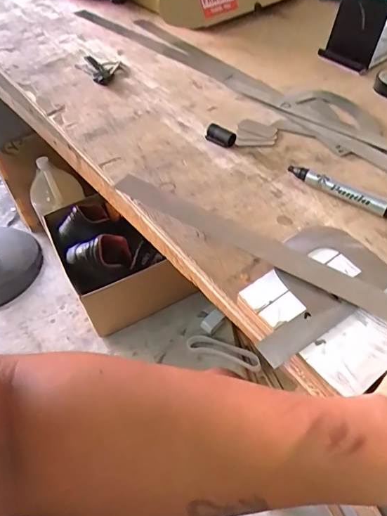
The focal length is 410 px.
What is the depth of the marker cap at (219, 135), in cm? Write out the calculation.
Opposite edges: (206, 129), (235, 143)
Physical size ≈ 3.8 cm
Apparent size = √((235 − 206)² + (143 − 129)²) = 32 px
Distance from the camera = focal length × physical size ÷ apparent size = 410 × 3.8 ÷ 32 = 48.7 cm
